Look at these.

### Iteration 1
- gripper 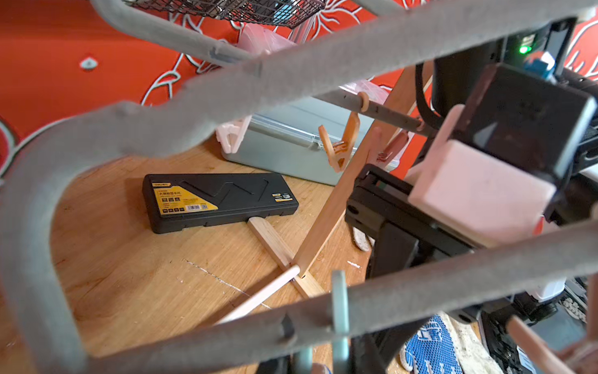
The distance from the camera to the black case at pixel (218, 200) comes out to 0.446 m.

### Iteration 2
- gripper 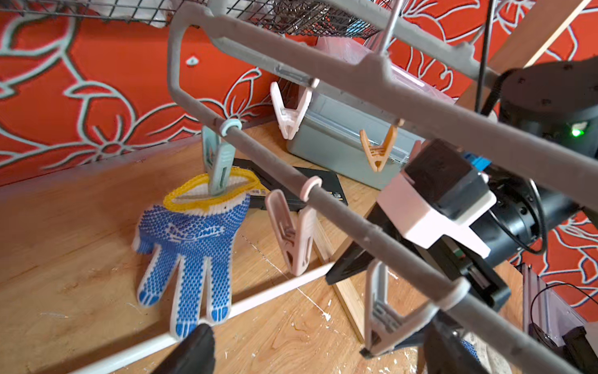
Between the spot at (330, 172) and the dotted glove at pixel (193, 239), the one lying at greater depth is the spot at (330, 172).
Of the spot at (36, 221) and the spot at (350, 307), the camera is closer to the spot at (36, 221).
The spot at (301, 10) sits 0.277 m from the camera.

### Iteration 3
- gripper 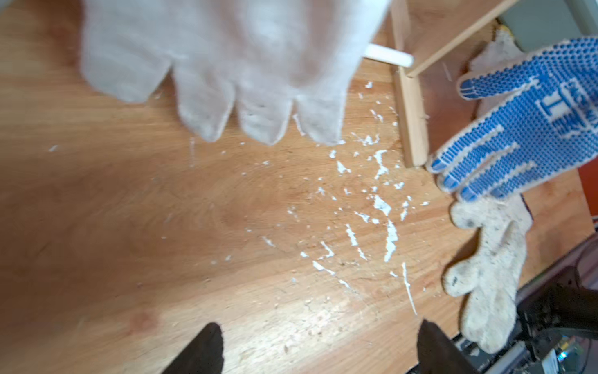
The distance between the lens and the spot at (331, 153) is 0.250 m.
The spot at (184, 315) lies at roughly 0.182 m from the camera.
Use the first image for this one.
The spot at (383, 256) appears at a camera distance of 0.140 m.
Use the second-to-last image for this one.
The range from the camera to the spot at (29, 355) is 0.276 m.
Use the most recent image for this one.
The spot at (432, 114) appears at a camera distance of 0.322 m.
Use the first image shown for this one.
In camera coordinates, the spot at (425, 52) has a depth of 0.063 m.
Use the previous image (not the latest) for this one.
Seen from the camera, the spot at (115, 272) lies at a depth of 0.342 m.
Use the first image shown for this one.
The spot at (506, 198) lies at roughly 0.071 m from the camera.
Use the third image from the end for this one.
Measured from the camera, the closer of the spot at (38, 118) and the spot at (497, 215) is the spot at (497, 215).
